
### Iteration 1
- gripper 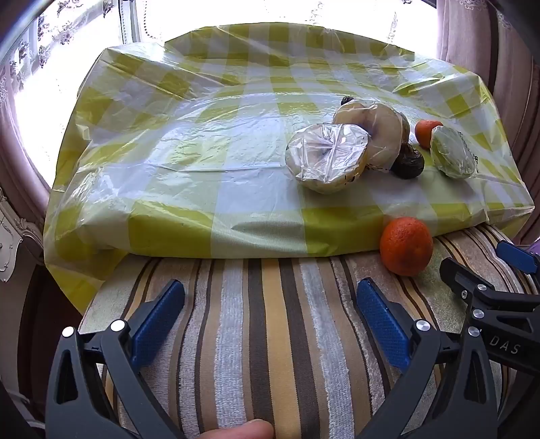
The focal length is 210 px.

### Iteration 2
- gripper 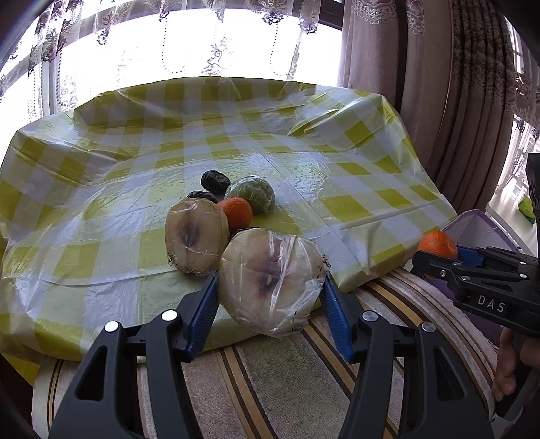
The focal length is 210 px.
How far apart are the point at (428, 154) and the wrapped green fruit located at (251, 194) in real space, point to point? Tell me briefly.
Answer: Estimated: 0.955m.
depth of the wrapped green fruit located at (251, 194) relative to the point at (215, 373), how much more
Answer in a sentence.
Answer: That's about 0.111m.
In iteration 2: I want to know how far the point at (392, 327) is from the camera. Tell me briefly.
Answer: Depth: 0.067m.
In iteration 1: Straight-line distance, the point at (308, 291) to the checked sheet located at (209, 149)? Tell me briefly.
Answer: Straight line: 0.160m.
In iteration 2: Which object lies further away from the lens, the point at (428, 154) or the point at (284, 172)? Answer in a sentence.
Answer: The farther one is the point at (428, 154).
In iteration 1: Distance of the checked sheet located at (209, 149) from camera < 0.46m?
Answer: yes
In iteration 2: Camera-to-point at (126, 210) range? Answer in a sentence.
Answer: It's 0.230m away.
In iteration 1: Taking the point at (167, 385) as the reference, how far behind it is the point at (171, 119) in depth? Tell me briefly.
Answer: Just about 0.196m.
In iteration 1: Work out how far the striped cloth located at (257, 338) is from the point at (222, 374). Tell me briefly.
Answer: Somewhere around 0.025m.
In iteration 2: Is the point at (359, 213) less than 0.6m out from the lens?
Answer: yes
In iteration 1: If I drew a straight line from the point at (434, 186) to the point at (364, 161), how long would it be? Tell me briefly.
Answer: About 0.100m apart.
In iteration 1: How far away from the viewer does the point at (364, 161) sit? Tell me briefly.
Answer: About 0.123m from the camera.
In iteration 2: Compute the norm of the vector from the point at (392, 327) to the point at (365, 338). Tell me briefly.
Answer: Approximately 0.015m.
